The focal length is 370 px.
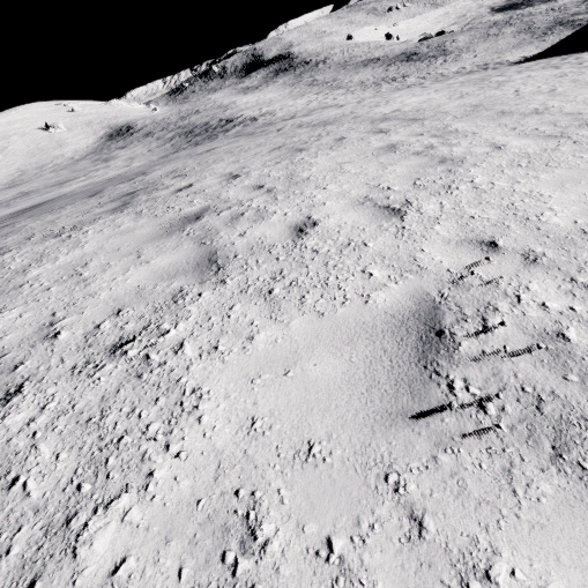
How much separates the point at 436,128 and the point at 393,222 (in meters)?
5.92

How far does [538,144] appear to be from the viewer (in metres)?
5.80

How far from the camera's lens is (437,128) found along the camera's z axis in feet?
27.8

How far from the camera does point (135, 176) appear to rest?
1256 cm

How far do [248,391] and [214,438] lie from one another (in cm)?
34

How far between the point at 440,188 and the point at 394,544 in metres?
4.30

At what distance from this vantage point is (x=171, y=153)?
4095 centimetres

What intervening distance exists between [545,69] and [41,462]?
25.0 metres

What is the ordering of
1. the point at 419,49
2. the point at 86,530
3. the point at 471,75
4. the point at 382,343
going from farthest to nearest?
the point at 419,49
the point at 471,75
the point at 382,343
the point at 86,530

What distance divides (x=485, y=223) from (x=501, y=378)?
2172mm

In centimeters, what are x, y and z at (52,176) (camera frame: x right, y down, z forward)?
(-3715, -1840, 6034)

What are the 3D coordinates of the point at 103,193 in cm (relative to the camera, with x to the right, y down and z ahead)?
(-501, -269, 1022)

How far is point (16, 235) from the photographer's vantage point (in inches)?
287

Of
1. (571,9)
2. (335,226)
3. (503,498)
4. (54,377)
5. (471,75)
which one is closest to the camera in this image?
(503,498)

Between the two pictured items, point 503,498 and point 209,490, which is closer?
point 503,498

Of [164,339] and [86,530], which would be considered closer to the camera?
[86,530]

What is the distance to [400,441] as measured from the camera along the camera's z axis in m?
1.79

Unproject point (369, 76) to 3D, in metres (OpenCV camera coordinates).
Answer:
(12.71, -36.39, 60.30)

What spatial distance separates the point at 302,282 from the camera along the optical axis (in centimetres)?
329

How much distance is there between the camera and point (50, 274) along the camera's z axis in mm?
4670

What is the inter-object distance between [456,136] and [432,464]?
746cm

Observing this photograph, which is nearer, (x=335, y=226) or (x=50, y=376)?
(x=50, y=376)

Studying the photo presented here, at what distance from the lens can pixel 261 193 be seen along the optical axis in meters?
5.96
